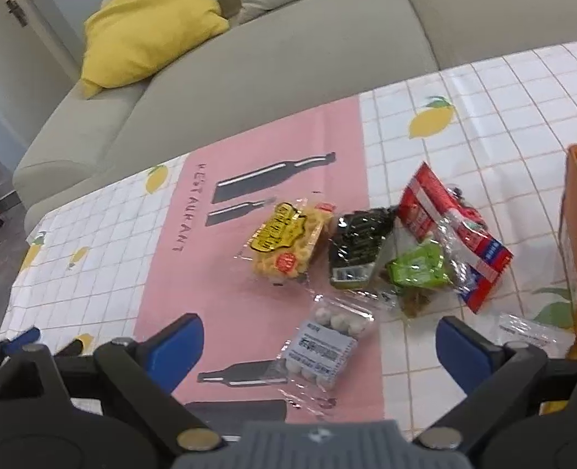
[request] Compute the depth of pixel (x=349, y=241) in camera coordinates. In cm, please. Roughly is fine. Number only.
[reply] 38
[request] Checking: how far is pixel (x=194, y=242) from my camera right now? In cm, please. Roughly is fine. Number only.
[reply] 52
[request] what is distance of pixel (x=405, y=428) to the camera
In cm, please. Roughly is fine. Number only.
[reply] 28
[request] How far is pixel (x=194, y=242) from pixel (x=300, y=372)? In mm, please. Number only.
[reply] 243
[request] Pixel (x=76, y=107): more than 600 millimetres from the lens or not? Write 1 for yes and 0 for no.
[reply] 1
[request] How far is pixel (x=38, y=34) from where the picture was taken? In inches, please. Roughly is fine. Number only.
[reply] 95
